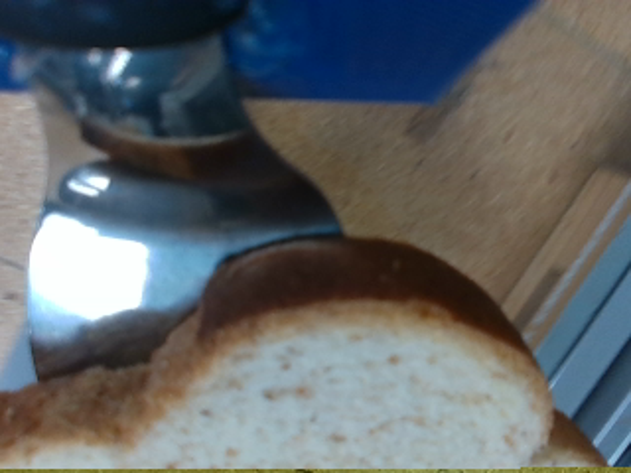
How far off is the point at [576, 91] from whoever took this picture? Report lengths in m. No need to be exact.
Close to 0.25 meters.
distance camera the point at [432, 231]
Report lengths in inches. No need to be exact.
Roughly 10 inches from the viewpoint.
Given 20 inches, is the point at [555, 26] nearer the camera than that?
yep
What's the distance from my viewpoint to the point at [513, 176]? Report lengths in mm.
Roughly 258 millimeters.
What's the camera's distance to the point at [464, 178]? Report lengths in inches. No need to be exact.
Maybe 10 inches.
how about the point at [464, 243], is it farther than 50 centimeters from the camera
nope
